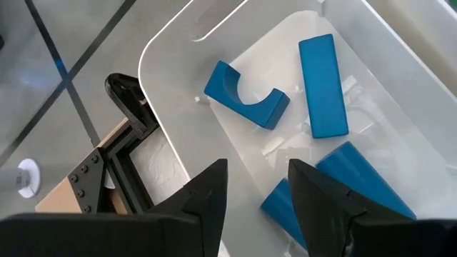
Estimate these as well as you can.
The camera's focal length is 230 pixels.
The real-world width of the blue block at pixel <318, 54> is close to 2.4 cm.
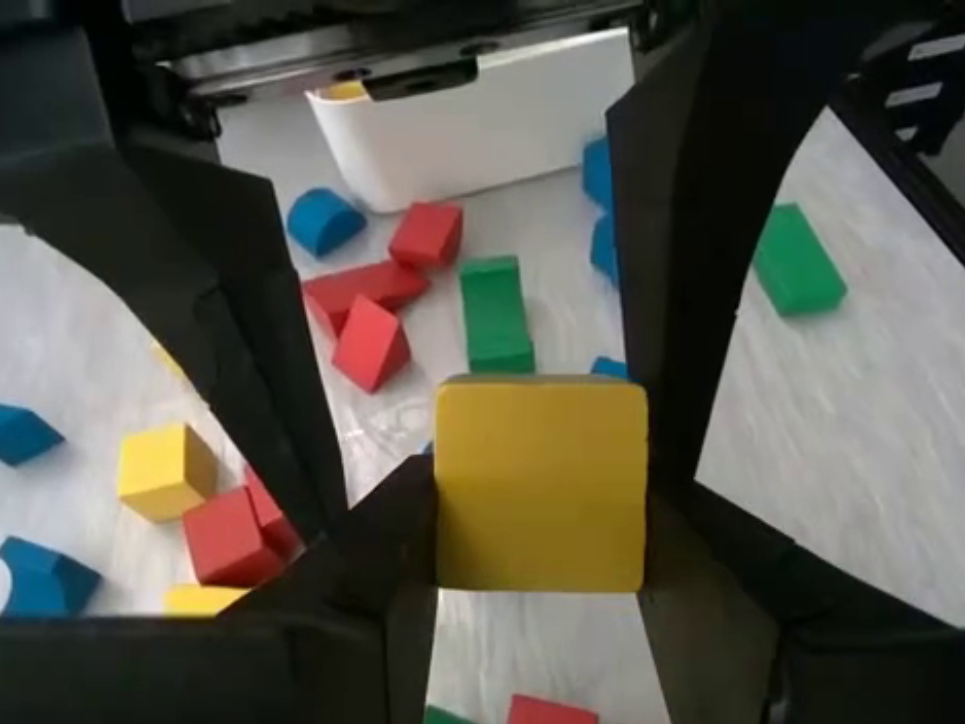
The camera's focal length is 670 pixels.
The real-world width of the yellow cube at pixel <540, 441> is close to 2.9 cm.
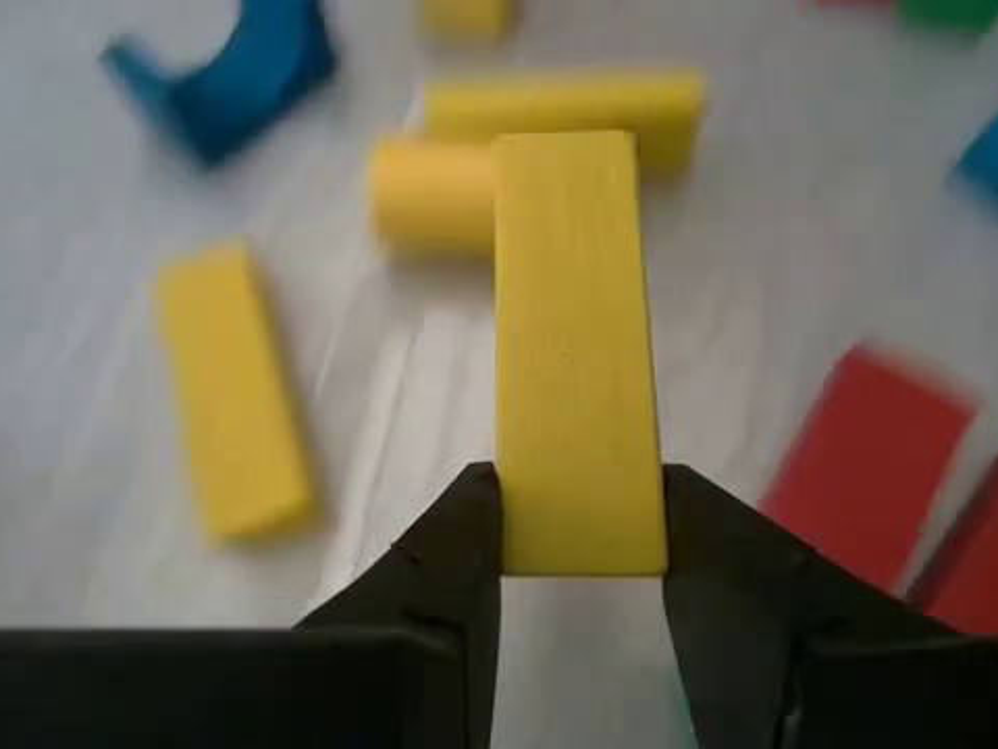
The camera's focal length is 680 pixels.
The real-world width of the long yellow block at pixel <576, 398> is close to 2.4 cm.
